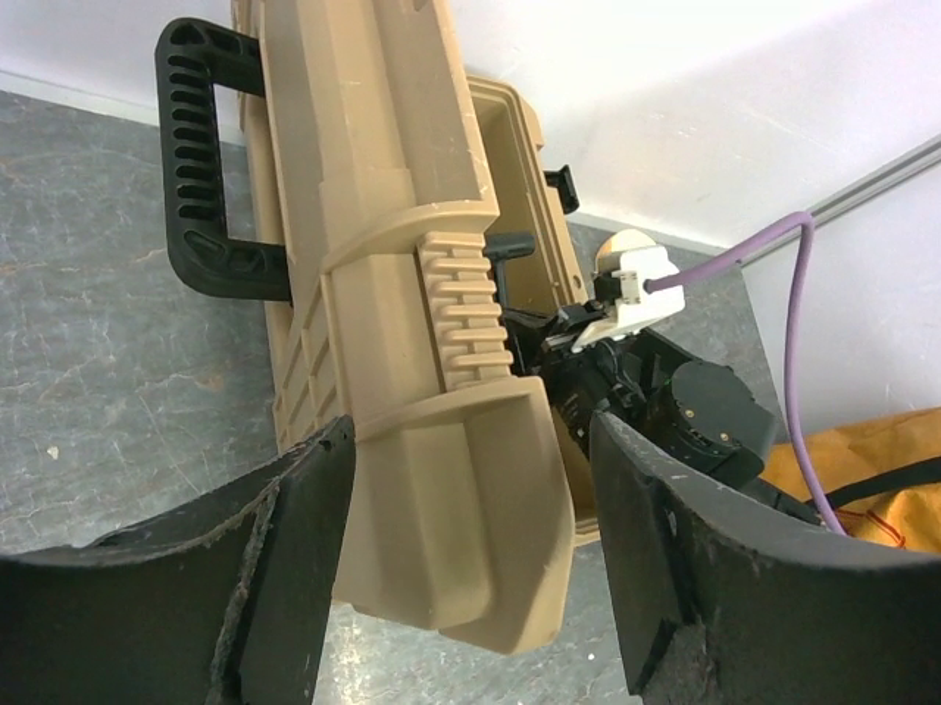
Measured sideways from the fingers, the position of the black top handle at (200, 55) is 13.0 cm left.
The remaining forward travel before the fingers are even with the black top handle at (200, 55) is 20.3 cm.
